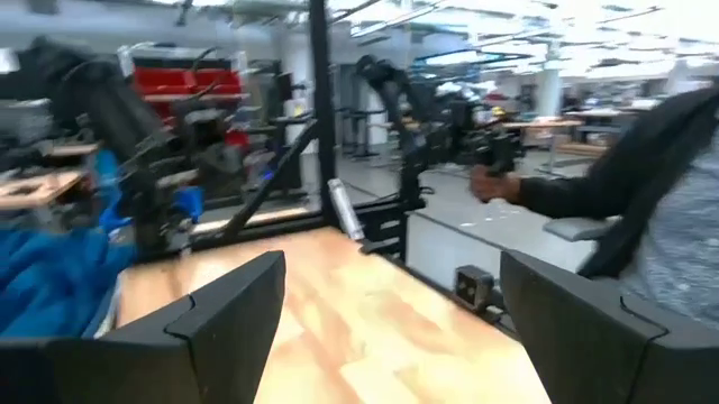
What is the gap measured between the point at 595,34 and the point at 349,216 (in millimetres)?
5455

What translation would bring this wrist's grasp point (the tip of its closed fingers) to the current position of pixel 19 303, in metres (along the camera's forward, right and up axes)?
(0.156, -0.262, -0.053)

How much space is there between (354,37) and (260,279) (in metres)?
5.87

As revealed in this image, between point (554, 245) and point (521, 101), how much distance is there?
304.8cm

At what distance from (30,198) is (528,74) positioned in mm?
5517

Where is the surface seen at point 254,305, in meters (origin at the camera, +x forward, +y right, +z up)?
(0.082, -0.025, -0.023)

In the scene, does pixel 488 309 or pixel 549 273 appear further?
pixel 488 309

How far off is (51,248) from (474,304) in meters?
0.45

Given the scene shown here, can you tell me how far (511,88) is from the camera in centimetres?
524.8

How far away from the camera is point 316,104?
0.75 metres

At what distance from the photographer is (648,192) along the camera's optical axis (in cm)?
66.9

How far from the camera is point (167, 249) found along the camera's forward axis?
26.51 inches

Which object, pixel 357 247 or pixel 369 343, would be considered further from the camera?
pixel 357 247

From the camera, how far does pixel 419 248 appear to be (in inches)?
116.69

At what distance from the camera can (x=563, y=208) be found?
31.01 inches

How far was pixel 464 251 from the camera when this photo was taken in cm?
285.5

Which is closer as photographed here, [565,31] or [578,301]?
[578,301]

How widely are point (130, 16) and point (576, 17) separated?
556.5 centimetres

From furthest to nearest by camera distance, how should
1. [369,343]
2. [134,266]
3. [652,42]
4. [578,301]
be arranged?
[652,42]
[134,266]
[369,343]
[578,301]

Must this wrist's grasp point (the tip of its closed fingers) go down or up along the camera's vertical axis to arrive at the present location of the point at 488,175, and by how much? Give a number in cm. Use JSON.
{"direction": "up", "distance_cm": 8.4}

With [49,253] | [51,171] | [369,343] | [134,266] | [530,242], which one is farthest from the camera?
[530,242]

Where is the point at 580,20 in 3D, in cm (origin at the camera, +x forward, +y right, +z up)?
(471.4, 285.1, 242.6)

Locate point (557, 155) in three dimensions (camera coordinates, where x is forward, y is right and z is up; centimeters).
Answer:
(497.6, 268.5, 69.3)

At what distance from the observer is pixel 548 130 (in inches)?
193.02

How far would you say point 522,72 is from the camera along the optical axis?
16.861 ft

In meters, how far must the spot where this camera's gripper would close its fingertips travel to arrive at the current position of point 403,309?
0.40

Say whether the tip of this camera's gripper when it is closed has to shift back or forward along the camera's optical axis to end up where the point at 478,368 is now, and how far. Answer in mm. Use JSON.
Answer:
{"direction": "forward", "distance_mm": 261}
